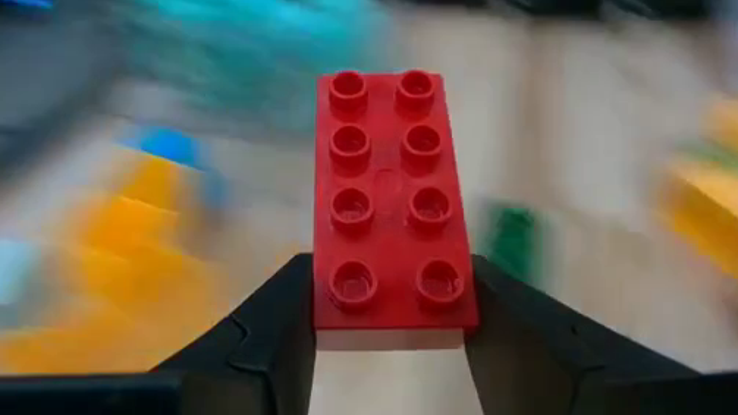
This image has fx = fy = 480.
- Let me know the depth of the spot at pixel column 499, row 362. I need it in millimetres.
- 83 millimetres
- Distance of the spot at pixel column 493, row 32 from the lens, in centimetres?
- 44.8 centimetres
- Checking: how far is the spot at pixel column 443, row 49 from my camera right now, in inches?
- 16.8 inches
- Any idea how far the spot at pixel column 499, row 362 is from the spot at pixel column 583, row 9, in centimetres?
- 47.7 centimetres
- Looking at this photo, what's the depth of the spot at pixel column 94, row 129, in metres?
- 0.354 metres
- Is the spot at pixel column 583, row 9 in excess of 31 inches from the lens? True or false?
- false
